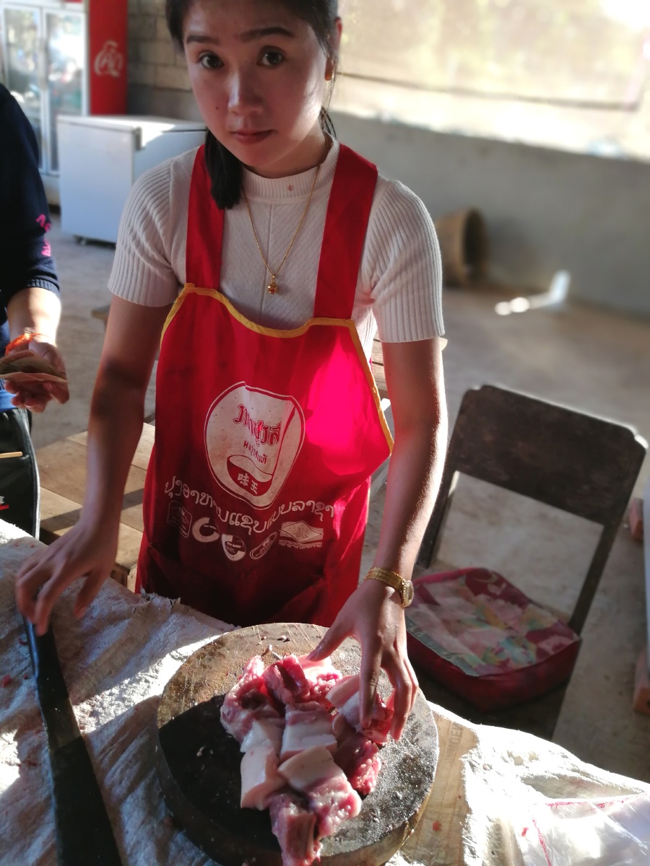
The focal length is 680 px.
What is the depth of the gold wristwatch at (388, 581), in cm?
75.0
